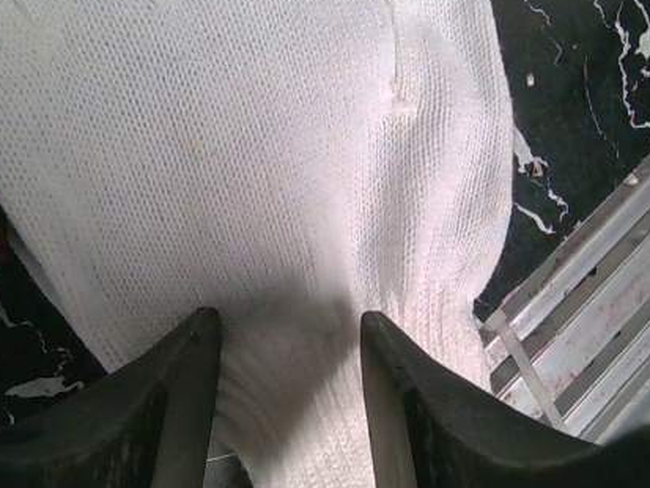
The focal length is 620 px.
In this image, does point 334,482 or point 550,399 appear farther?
point 550,399

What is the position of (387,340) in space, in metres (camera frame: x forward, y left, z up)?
(0.120, -0.012, -0.019)

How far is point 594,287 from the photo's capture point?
0.728ft

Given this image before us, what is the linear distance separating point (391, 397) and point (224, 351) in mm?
54

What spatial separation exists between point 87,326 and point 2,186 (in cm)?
3.4

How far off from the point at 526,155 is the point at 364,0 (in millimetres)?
80

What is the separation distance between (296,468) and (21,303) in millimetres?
75

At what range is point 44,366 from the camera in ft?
0.455

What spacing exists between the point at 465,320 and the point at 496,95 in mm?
60

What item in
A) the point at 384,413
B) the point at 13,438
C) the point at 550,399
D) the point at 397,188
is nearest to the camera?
the point at 13,438

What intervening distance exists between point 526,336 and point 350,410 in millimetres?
84

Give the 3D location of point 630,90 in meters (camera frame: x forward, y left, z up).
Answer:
(0.215, -0.104, 0.052)

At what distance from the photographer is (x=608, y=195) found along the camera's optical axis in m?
0.218

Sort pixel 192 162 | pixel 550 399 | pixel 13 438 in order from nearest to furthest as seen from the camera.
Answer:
pixel 13 438 < pixel 192 162 < pixel 550 399

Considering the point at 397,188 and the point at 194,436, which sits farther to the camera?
the point at 397,188

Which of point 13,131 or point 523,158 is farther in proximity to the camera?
point 523,158

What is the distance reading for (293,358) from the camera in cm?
14.5

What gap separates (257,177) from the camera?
139 millimetres

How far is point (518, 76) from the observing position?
19.1 cm

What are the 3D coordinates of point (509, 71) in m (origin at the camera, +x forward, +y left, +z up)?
(0.189, -0.055, 0.052)

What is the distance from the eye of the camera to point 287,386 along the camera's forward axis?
5.72 inches

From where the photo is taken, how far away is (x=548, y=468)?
4.3 centimetres

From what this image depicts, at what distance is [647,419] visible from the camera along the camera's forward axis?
244 mm
